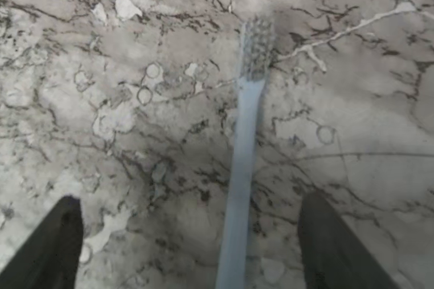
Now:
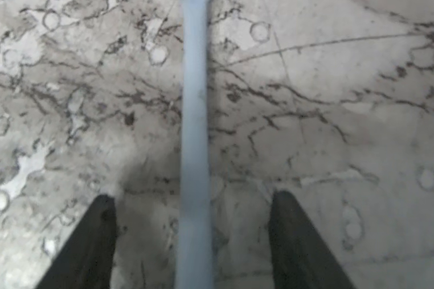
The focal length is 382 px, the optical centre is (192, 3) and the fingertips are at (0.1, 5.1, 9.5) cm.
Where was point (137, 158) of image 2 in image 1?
[209, 233]
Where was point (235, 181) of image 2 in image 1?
[294, 269]
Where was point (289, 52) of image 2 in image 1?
[349, 157]
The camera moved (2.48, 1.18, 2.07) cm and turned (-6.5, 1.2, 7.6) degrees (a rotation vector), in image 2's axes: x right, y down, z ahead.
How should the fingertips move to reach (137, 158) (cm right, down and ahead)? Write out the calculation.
Match in image 1: (209, 233)
Lens distortion: small
Corrected for the turn = (209, 233) rotated by (6.5, -1.2, -7.6) degrees = (226, 174)
Shift in x = 226 - 137 = 89 px
Pixels from centre = 226 - 192 = 34 px
Depth = (focal length · move right - pixels from centre · move ahead) / shift = (382 · 2.48 - 34 · 2.07) / 89 = (947.36 - 70.38) / 89 = 876.98 / 89 = 9.9 cm
Right of the camera ≈ -1.4 cm
Down from the camera ≈ 3.7 cm
From the fingertips = (right, down, depth) - fingertips = (-1.4, 3.7, 9.9) - (0.1, 5.1, 9.5) = (-1.5, -1.4, 0.4) cm
Between the fingers? maybe
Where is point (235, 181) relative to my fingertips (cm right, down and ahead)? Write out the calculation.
Match in image 1: (294, 269)
Lens distortion: small
Corrected for the turn = (294, 269) rotated by (6.5, -1.2, -7.6) degrees = (308, 194)
Shift in x = 308 - 235 = 73 px
Pixels from centre = 308 - 192 = 116 px
Depth = (focal length · move right - pixels from centre · move ahead) / shift = (382 · 2.48 - 116 · 2.07) / 73 = (947.36 - 240.12) / 73 = 707.24 / 73 = 9.7 cm
Right of the camera ≈ 1.1 cm
Down from the camera ≈ 4.2 cm
From the fingertips = (right, down, depth) - fingertips = (1.1, 4.2, 9.7) - (0.1, 5.1, 9.5) = (1.0, -0.9, 0.2) cm
Between the fingers? maybe
